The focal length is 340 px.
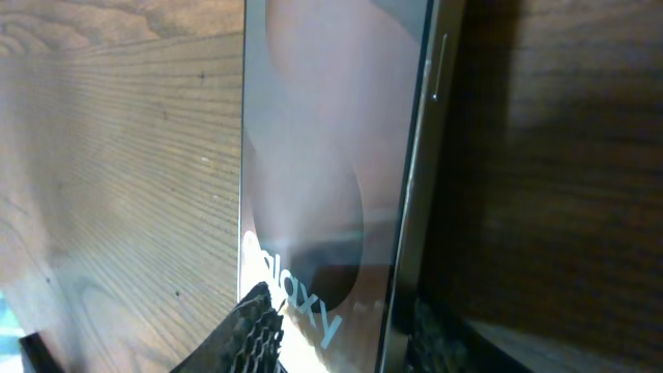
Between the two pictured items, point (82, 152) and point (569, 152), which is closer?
point (569, 152)

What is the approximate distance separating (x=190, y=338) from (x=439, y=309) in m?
0.17

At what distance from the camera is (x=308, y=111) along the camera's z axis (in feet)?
0.29

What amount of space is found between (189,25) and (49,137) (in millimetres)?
245

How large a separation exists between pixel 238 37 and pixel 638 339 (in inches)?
5.53

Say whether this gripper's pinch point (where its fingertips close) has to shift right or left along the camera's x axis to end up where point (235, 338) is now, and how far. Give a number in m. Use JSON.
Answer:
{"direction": "left", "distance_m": 0.018}

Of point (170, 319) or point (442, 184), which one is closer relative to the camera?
point (442, 184)

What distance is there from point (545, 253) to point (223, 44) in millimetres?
127

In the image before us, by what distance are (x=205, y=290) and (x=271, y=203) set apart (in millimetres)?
91

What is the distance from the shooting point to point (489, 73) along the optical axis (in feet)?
0.25

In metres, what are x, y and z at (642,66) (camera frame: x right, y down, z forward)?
(0.057, -0.021, 0.060)

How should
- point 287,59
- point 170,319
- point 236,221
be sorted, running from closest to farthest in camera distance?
1. point 287,59
2. point 236,221
3. point 170,319

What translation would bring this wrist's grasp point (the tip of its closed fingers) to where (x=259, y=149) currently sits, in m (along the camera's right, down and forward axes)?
(-0.021, -0.046, 0.010)

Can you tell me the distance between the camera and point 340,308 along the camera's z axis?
87 millimetres

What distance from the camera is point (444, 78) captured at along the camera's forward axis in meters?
0.07

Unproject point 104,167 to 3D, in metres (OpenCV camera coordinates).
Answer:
(-0.153, -0.012, 0.227)

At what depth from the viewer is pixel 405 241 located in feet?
0.25

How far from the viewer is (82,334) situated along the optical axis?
327 millimetres

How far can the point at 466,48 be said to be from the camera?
77 millimetres

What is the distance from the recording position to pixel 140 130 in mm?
185

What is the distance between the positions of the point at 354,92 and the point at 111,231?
231 millimetres

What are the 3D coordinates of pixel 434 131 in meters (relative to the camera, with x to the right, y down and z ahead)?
(0.023, -0.012, 0.072)

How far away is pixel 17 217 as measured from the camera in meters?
0.44

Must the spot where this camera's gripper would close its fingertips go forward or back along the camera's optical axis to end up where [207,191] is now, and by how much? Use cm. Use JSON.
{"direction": "forward", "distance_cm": 5.8}

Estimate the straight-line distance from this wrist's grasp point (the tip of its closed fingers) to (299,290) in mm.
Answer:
9

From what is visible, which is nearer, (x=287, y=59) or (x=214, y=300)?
(x=287, y=59)

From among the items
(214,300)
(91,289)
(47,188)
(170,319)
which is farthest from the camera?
(47,188)
